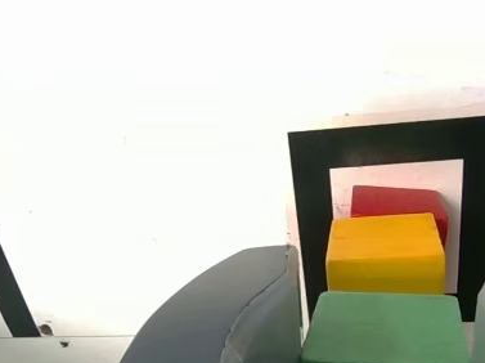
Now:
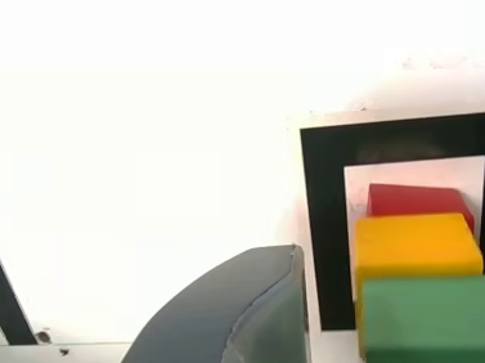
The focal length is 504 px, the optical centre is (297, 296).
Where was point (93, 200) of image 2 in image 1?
[93, 198]
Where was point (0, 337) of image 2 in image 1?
[4, 329]
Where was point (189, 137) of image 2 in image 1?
[184, 139]
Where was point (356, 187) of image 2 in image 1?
[342, 188]
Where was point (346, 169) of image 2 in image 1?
[332, 171]
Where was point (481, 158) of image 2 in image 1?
[460, 162]
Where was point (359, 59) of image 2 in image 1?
[343, 68]
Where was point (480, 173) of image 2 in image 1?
[458, 175]
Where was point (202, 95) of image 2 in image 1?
[196, 101]
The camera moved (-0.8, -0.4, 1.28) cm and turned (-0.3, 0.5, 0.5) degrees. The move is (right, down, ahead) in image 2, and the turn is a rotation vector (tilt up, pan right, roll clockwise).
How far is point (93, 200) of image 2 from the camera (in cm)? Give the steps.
In image 1: (93, 198)
Lens distortion: small
Corrected for the turn = (93, 198) rotated by (0.3, -0.5, -0.5) degrees = (87, 197)
Shift in x = 87 - 93 = -6 px, too small to triangulate
Depth by eye ~ 24.7 cm
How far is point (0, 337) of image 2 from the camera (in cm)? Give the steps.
In image 1: (4, 329)
Lens distortion: small
Corrected for the turn = (4, 329) rotated by (0.3, -0.5, -0.5) degrees = (-2, 329)
Shift in y = 329 - 337 = -8 px, too small to triangulate
Depth by eye ~ 29.8 cm
